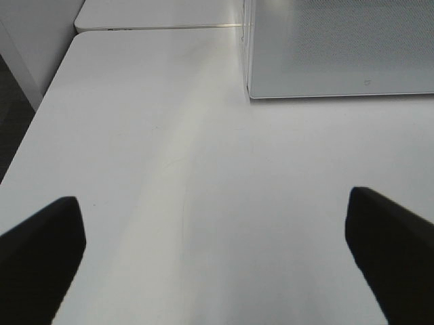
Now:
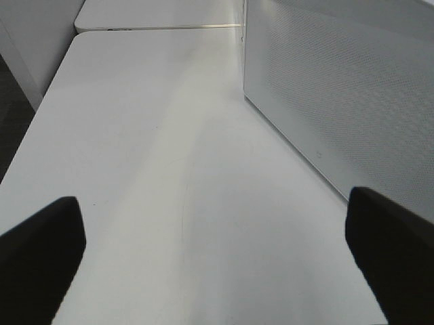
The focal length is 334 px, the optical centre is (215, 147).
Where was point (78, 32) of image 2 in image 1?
[78, 31]
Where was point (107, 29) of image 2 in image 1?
[107, 29]
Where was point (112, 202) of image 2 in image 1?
[112, 203]
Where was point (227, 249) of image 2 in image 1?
[227, 249]
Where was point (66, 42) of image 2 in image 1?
[66, 42]
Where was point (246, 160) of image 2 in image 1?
[246, 161]
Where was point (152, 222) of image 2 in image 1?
[152, 222]
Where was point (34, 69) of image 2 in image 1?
[34, 69]
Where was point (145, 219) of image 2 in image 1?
[145, 220]
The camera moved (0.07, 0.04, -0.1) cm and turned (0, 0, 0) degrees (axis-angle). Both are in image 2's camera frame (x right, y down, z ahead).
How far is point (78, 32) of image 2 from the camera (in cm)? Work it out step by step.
Match in image 1: (78, 31)
Lens distortion: small
Corrected for the turn = (78, 31) rotated by (0, 0, 0) degrees = (78, 31)
Disparity in y = 31 - 32 = -1 px, too small to triangulate
Depth by eye ≈ 72.3 cm
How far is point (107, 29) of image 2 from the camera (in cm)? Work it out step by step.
Match in image 1: (107, 29)
Lens distortion: small
Corrected for the turn = (107, 29) rotated by (0, 0, 0) degrees = (107, 29)
Disparity in x = 107 - 107 = 0 px, too small to triangulate
Depth by eye ≈ 71.5 cm
